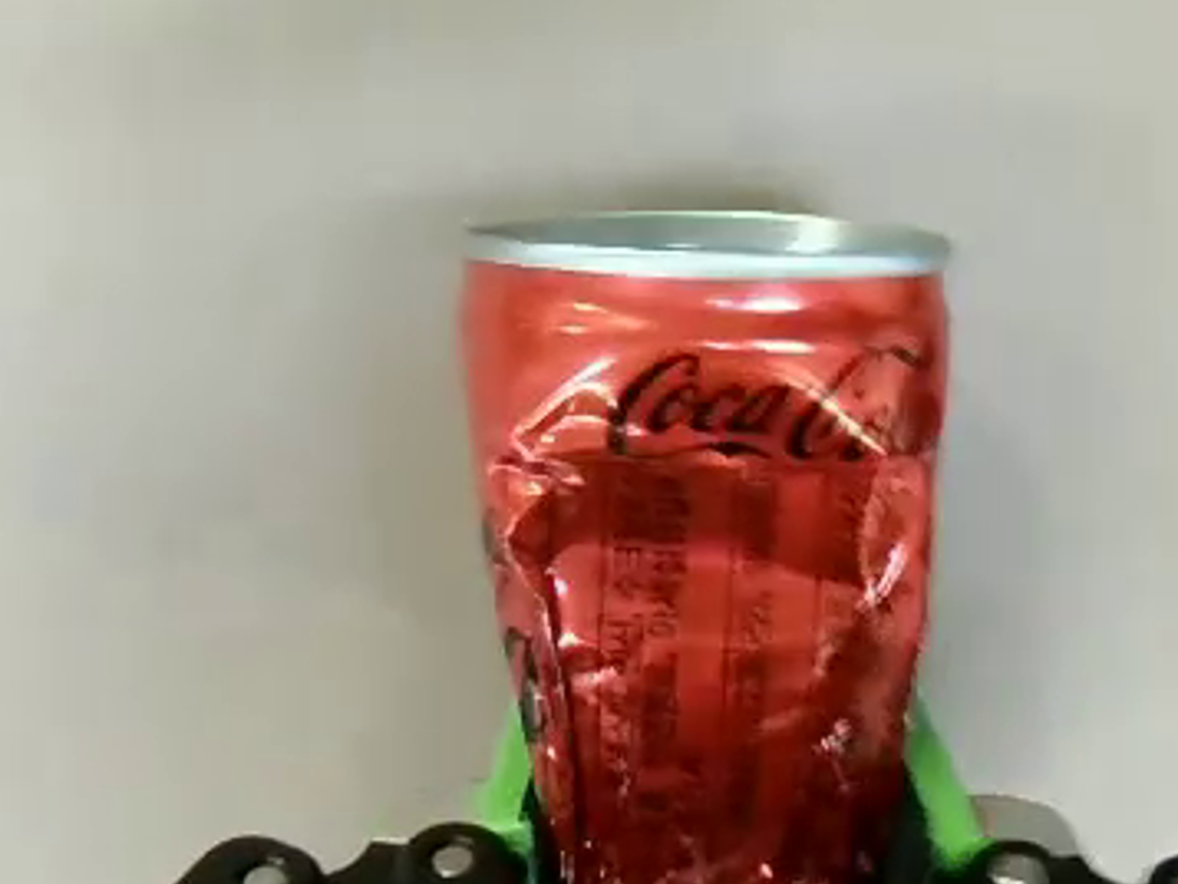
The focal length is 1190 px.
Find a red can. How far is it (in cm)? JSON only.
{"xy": [704, 390], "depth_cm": 10.8}
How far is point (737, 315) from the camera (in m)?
0.107
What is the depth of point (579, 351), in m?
0.109
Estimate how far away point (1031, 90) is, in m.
0.138
